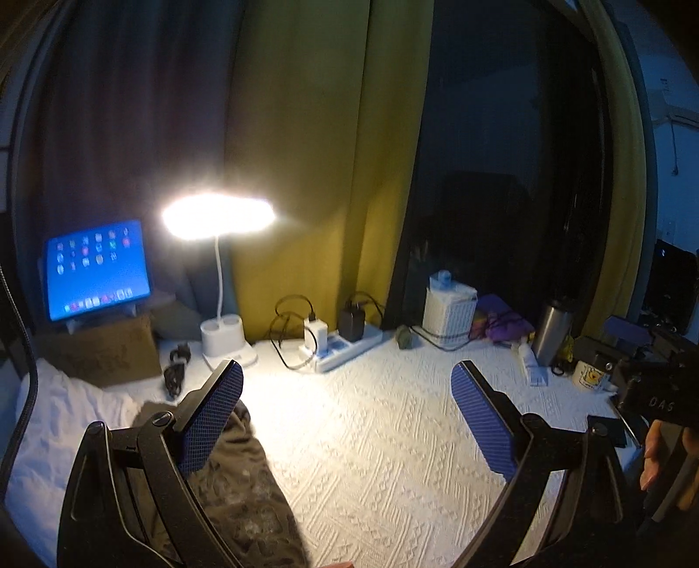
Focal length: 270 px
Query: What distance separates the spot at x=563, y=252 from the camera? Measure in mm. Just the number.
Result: 827
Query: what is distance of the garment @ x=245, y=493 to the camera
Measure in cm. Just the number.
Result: 21.7
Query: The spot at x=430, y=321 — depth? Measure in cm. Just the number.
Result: 60.9
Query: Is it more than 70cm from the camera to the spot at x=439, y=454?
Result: No.
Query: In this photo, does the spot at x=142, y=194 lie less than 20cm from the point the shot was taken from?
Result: No.
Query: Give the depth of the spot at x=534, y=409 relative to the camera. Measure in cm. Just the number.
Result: 37.3
